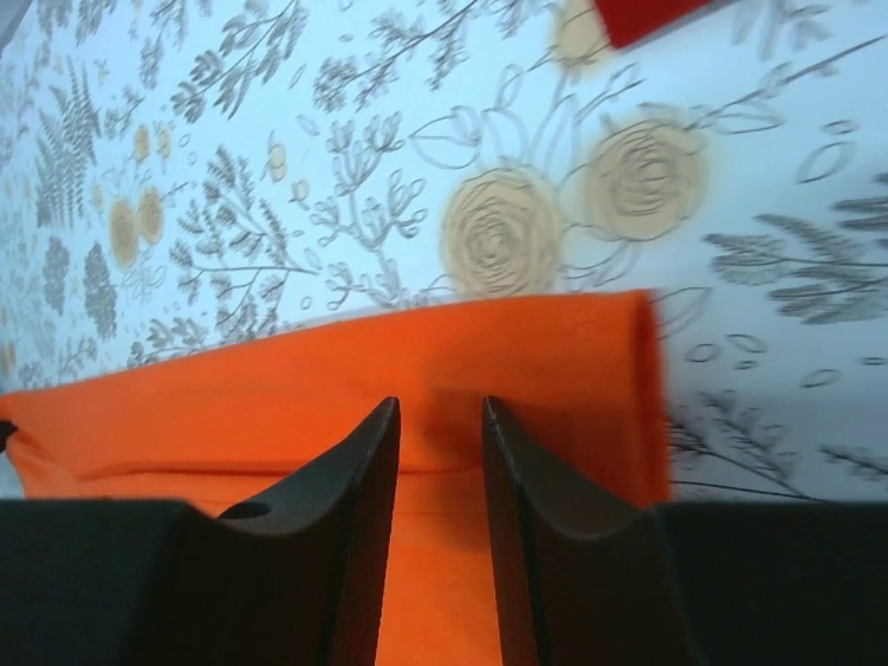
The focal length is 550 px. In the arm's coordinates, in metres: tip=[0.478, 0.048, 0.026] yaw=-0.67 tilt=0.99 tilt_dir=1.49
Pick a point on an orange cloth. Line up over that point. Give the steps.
Orange cloth: pixel (204, 429)
Spot straight below the gripper: (463, 402)
Gap right in the image ≈ -0.157 m
Gap up in the image ≈ -0.037 m
Image right, in the arm's axes = (cos(yaw), sin(yaw)) = (cos(-0.67), sin(-0.67)) = (0.784, -0.621)
Image up, in the arm's axes = (-sin(yaw), cos(yaw)) = (0.621, 0.784)
Move = gap right × image right + gap up × image up = -0.157 × (0.784, -0.621) + (-0.037) × (0.621, 0.784) = (-0.146, 0.068) m
Goal = tip + move = (0.478, 0.048) + (-0.146, 0.068) = (0.332, 0.116) m
Length of the move = √((-0.146)² + 0.068²) = 0.161 m
Lined up before the move (within 0.02 m)? 0.161 ≥ 0.02, so no
